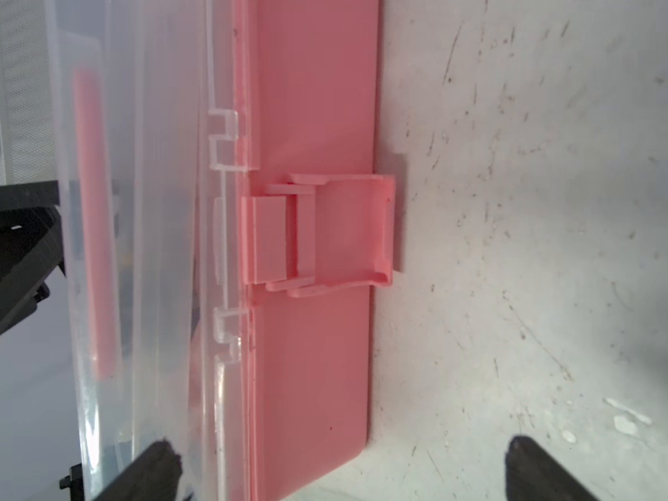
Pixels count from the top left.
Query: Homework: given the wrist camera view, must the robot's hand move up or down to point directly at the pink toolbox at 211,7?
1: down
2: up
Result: 2
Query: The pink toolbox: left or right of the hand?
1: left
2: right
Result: 1
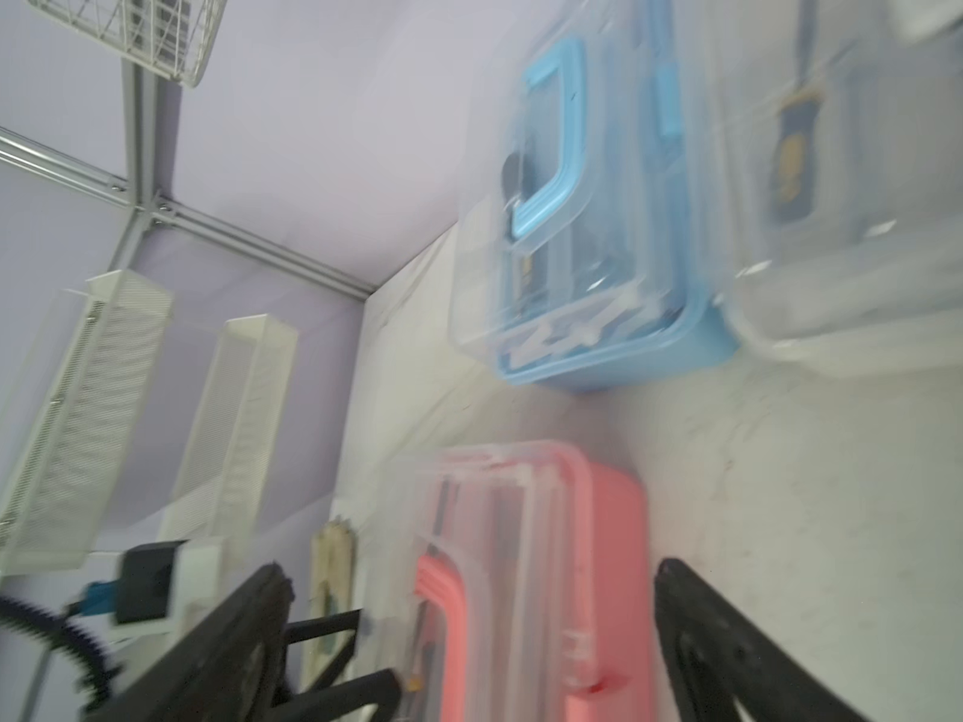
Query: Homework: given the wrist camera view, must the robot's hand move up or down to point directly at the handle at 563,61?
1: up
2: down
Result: 1
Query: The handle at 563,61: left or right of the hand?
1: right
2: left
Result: 1
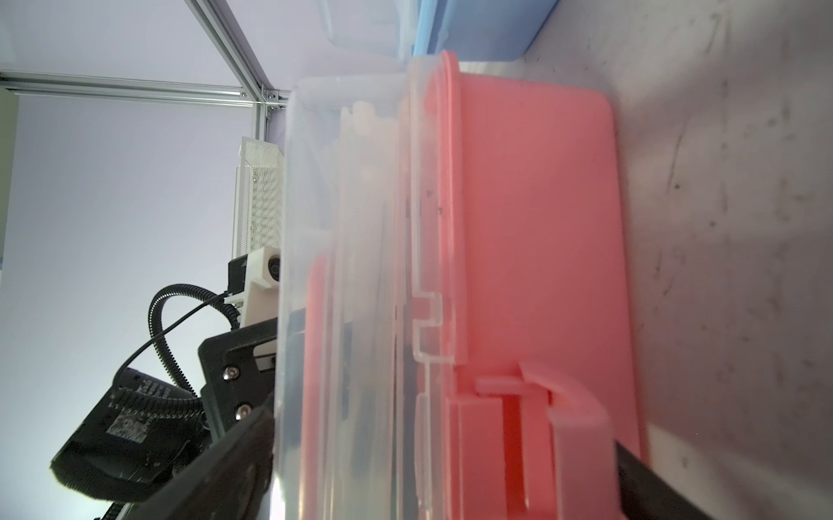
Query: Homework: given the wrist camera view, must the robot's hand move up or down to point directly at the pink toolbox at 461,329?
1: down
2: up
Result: 2
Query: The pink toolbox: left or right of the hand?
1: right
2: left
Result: 1
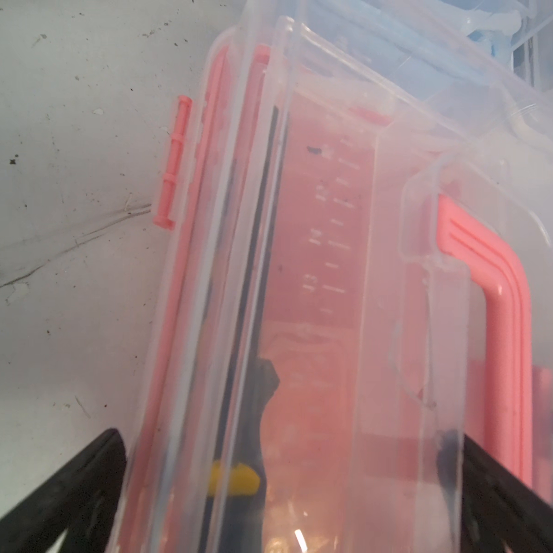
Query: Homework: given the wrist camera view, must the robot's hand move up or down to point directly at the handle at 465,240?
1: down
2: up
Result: 2
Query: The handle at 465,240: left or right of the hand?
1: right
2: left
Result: 1
